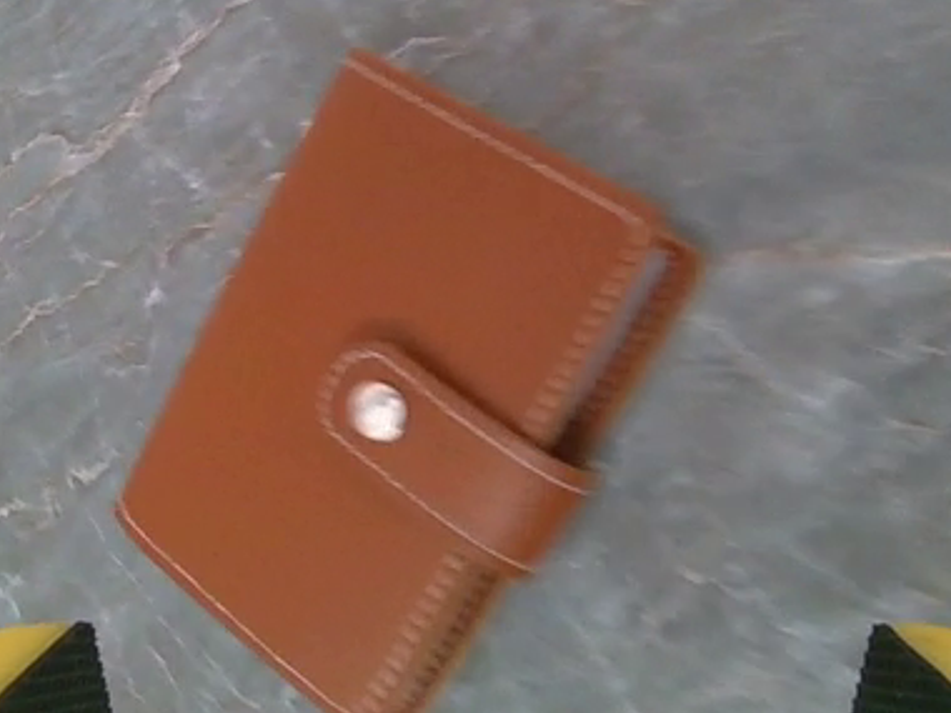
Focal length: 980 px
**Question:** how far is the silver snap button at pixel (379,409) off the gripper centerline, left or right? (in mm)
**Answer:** 17mm left

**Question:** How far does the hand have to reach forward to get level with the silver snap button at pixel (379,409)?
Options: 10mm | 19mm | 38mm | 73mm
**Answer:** 73mm

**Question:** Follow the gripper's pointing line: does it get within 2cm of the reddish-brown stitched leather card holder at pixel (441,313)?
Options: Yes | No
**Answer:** Yes

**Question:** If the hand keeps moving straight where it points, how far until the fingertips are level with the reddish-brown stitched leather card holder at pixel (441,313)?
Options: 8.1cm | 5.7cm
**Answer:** 8.1cm

